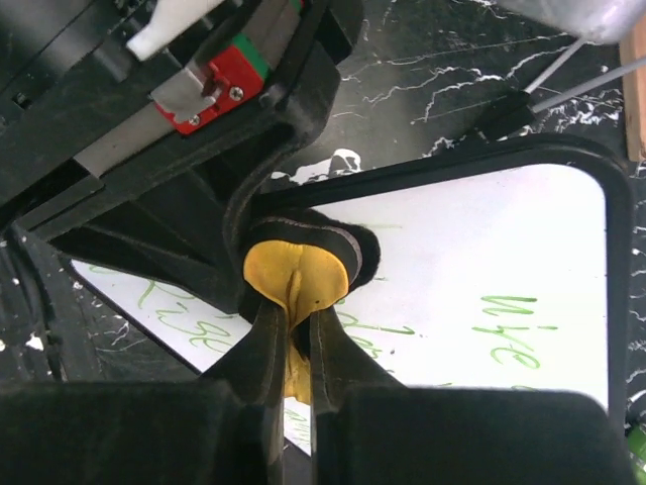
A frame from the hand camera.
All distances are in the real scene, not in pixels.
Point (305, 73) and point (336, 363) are 0.05 m apart.
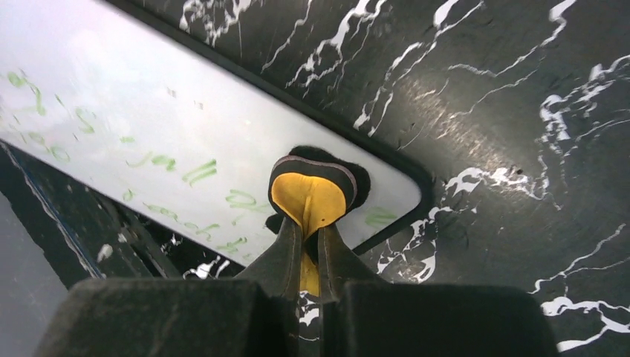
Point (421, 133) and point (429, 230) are 0.08 m apart.
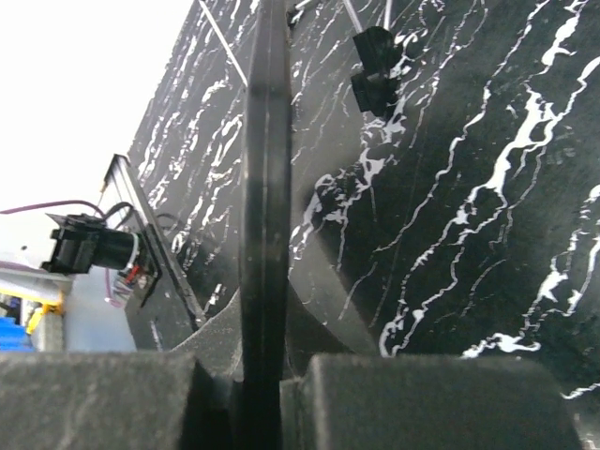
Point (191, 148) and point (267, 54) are 0.55 m apart.
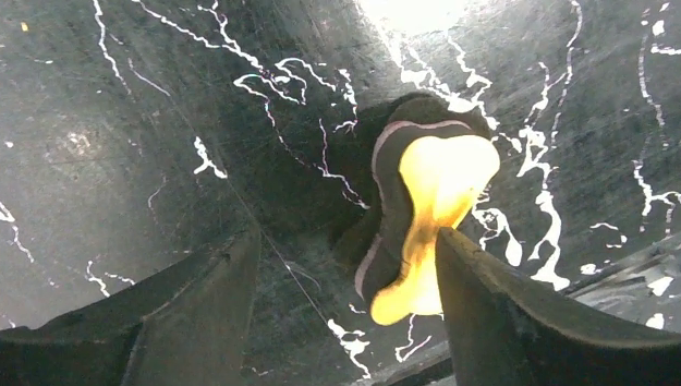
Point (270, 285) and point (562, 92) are 0.13 m apart.
